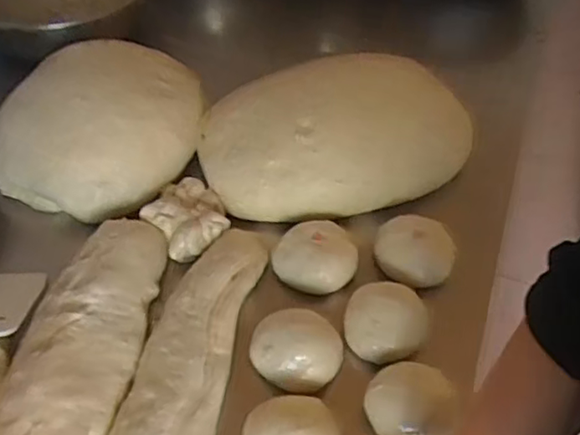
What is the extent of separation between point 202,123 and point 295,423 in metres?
0.378

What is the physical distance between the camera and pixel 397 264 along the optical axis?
65.1 cm

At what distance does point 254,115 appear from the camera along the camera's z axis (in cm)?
70.9

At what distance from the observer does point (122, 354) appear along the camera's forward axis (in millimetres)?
567

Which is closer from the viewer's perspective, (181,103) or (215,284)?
(215,284)

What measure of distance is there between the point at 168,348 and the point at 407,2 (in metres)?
0.789

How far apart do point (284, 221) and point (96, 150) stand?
0.217m

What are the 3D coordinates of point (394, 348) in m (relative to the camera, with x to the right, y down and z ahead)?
(0.096, 0.120, 0.570)

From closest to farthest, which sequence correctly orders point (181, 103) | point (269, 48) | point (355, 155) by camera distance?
point (355, 155)
point (181, 103)
point (269, 48)

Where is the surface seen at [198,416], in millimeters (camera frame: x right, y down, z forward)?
(-74, 162, 515)

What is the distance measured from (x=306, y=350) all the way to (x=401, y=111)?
30.1 cm

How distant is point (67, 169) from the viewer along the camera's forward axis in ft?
2.238

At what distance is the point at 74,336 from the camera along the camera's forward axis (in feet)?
1.820

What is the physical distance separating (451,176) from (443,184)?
0.042 ft

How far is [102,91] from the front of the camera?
0.713 metres

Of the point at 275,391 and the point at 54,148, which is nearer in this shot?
the point at 275,391

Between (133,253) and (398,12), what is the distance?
2.347ft

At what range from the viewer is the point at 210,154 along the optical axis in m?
0.724

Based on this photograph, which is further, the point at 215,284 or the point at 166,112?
the point at 166,112

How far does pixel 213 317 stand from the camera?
0.582 meters

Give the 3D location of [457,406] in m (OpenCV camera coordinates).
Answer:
(0.138, 0.156, 0.511)

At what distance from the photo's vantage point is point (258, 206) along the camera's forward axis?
69.0cm

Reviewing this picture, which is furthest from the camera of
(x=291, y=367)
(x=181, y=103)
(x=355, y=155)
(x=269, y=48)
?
(x=269, y=48)
